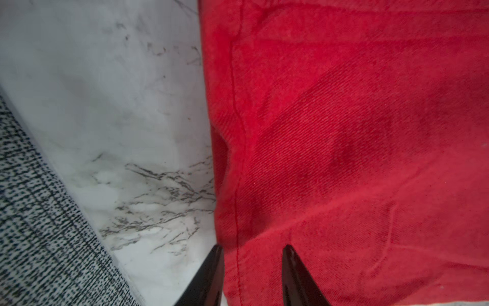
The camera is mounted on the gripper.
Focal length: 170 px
Query: Tell me how to nudge the arm so it's aiming right at the stitched hem at pixel (238,185). In cm, please. Answer in a sentence.
Result: Lining the jaws up with the stitched hem at pixel (238,185) requires a translation of 0.7cm to the left and 2.7cm up.
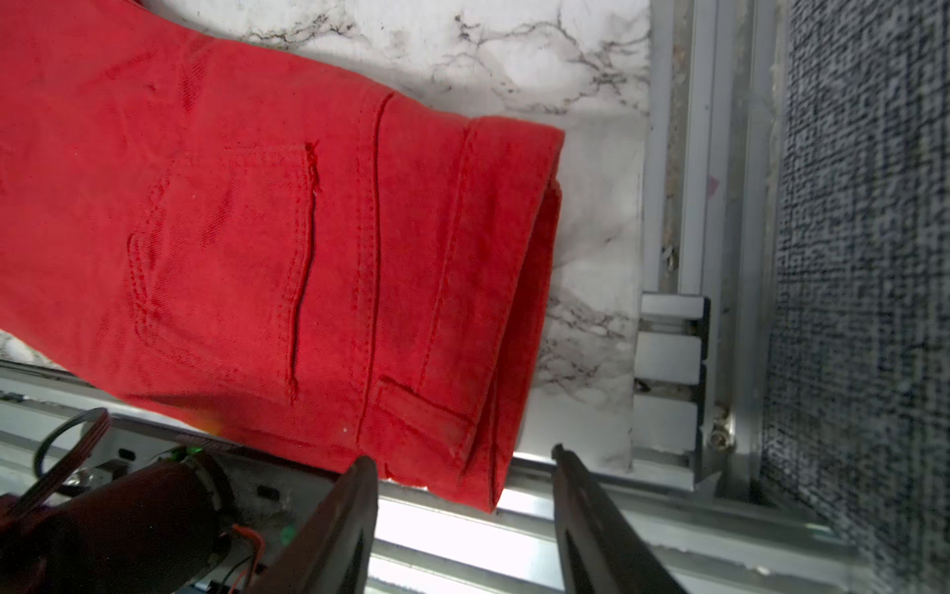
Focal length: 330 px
Query: Tell me how to nudge the arm so it's aiming right at the metal rail at pixel (463,546). In cm, please. Answer in a sentence.
Result: Lining the jaws up with the metal rail at pixel (463,546) requires a translation of 0.1cm to the left and 9.8cm down.
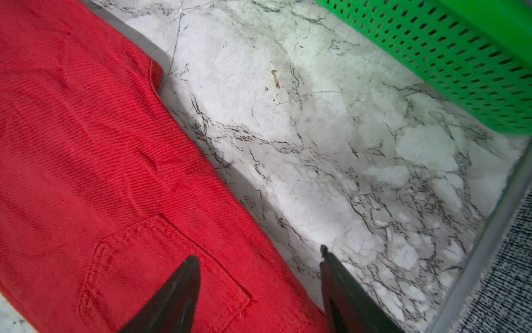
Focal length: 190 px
Query: Tell me how to nudge the arm so it's aiming right at the back pocket at pixel (161,270). In cm, please. Answer in a sentence.
Result: Lining the jaws up with the back pocket at pixel (161,270) requires a translation of 9.4cm to the left and 7.7cm down.
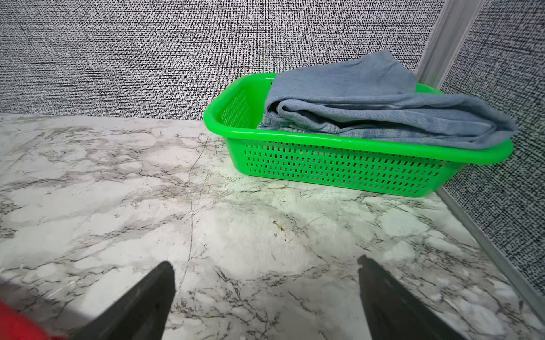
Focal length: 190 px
Query: Tell me how to nudge the arm so it's aiming right at the folded blue-grey denim garment at pixel (383,103). In cm, please. Answer in a sentence.
Result: Lining the jaws up with the folded blue-grey denim garment at pixel (383,103) requires a translation of 12.4cm to the right and 5.2cm up.
